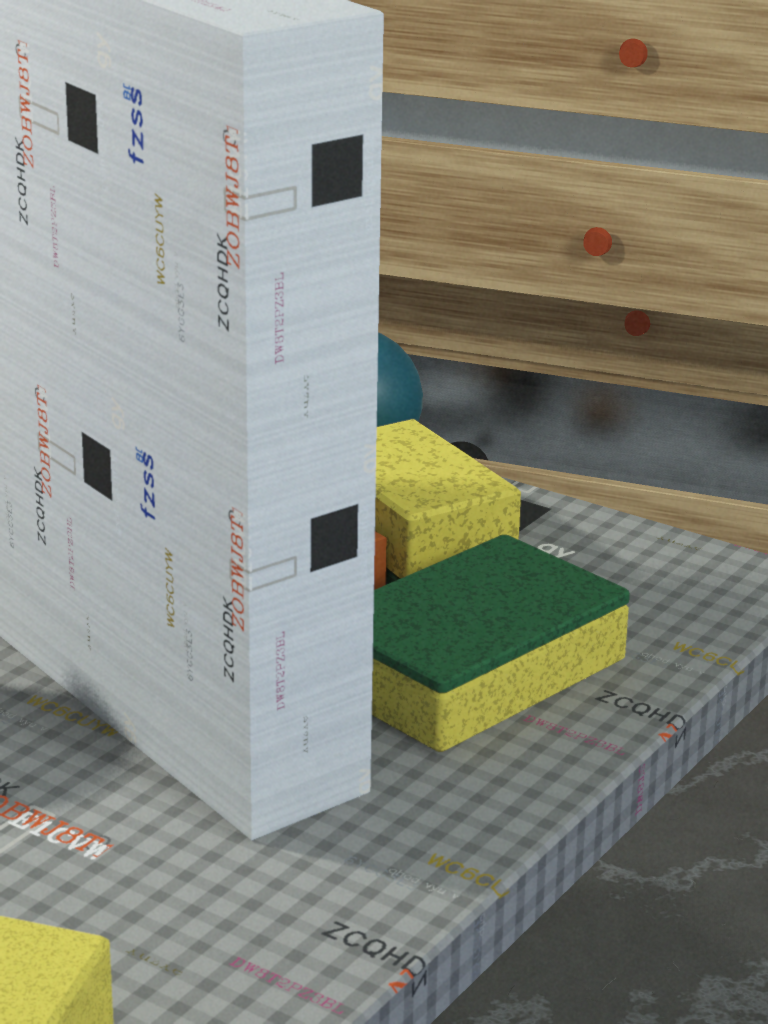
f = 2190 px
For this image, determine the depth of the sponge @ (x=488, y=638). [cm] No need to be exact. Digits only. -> 83
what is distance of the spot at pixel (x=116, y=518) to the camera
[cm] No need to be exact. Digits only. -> 78
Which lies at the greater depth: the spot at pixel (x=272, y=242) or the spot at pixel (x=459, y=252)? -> spot at pixel (x=459, y=252)
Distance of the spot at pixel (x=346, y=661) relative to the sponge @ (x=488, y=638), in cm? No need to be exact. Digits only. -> 9
